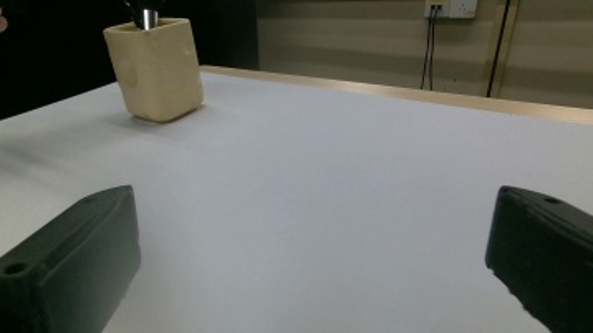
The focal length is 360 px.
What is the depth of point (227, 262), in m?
0.228
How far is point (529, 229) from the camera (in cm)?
7.6
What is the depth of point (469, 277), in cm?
20.1
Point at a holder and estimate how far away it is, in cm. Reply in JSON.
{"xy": [154, 68], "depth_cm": 39.9}
